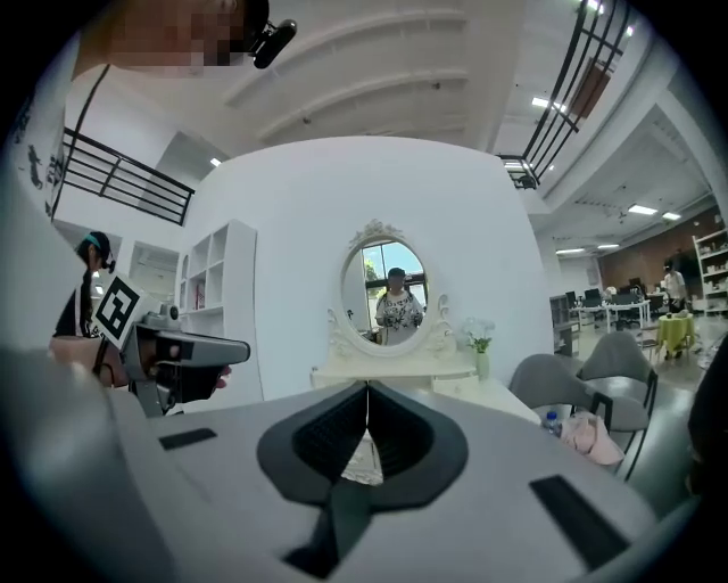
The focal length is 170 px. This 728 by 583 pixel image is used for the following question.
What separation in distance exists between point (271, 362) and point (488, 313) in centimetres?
136.2

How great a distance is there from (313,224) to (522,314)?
133.8cm

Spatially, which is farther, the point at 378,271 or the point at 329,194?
the point at 329,194

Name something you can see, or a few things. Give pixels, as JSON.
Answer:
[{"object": "mirror", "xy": [394, 294]}]

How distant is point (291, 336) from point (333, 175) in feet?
3.759

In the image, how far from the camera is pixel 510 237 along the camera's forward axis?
2.464 ft

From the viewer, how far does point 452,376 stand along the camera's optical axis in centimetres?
61.6

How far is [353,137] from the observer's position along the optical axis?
1.113 m

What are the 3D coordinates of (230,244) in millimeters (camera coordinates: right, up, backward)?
(-978, 358, -1022)

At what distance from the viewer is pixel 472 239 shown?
0.798 meters

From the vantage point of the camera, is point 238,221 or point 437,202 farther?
point 238,221

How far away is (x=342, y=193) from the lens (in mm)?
1035

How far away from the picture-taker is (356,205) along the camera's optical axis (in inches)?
39.16

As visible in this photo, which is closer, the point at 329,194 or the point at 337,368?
the point at 337,368

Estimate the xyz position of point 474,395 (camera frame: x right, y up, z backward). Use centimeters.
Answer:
(40.9, -38.3, -52.8)

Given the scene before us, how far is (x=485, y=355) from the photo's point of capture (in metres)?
0.654

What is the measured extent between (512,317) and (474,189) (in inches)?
29.40

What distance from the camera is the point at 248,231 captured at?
3.884ft
